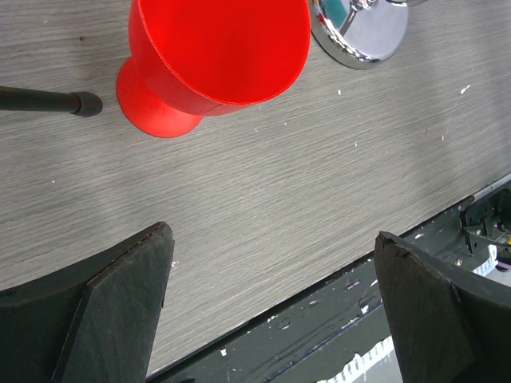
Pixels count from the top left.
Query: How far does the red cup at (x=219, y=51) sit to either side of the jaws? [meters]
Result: It comes to 0.036 m left.
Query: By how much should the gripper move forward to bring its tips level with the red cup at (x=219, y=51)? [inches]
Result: Approximately 5.0 in.
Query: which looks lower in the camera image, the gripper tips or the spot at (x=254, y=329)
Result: The spot at (x=254, y=329) is lower in the camera image.
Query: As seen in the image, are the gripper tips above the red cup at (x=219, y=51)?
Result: No.
